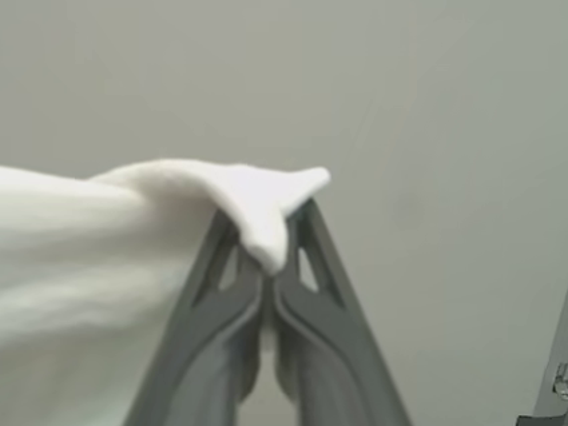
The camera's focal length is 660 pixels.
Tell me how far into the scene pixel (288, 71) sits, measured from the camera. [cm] 51.4 cm
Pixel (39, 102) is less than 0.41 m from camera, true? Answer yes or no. no
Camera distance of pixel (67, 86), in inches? 20.3 in
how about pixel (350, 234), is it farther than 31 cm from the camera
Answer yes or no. yes
